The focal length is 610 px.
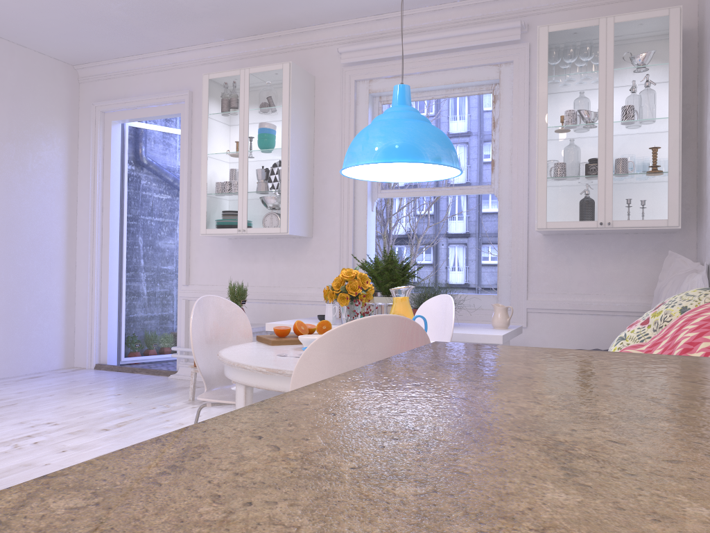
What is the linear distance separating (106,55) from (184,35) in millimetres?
996

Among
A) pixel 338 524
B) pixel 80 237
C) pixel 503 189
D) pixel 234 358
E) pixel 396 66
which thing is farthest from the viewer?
pixel 80 237

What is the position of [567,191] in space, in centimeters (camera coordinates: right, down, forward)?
(133, -47, 384)

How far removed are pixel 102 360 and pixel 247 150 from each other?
2666 mm

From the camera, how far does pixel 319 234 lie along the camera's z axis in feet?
16.3

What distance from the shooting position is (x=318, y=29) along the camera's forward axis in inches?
195

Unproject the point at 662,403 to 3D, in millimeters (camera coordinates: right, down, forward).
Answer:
(247, 110, 493)

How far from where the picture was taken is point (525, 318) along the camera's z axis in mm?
4292

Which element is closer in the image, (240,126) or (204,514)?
(204,514)

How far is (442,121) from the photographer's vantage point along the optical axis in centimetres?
473

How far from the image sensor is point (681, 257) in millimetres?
3730

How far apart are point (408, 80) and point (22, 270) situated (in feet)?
12.3

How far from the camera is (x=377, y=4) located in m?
4.53

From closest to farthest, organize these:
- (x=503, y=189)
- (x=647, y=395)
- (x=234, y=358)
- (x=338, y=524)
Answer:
(x=338, y=524), (x=647, y=395), (x=234, y=358), (x=503, y=189)

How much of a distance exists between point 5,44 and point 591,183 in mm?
4934

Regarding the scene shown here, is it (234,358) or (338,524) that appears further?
(234,358)

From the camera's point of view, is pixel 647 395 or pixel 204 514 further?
pixel 647 395

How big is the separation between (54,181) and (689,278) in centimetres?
533

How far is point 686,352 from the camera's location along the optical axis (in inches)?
60.2

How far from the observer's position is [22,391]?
476 cm

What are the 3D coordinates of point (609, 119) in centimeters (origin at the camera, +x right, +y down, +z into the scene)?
(155, -89, 375)

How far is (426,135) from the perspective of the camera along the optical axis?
2631 mm

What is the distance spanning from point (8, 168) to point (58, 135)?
64 cm
